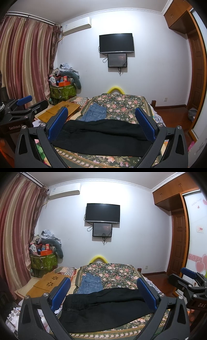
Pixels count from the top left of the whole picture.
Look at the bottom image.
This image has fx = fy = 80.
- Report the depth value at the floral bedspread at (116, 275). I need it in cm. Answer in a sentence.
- From the lens, the floral bedspread at (116, 275) is about 85.4 centimeters away.
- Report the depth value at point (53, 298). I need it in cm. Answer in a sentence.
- From the lens, point (53, 298) is about 6.6 centimeters away.
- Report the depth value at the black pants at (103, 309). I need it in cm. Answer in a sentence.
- From the lens, the black pants at (103, 309) is about 33.5 centimeters away.
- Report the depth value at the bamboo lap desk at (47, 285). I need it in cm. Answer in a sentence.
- From the lens, the bamboo lap desk at (47, 285) is about 59.7 centimeters away.
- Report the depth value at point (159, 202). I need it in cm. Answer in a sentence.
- From the lens, point (159, 202) is about 130.1 centimeters away.
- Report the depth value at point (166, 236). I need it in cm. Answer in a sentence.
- From the lens, point (166, 236) is about 176.6 centimeters away.
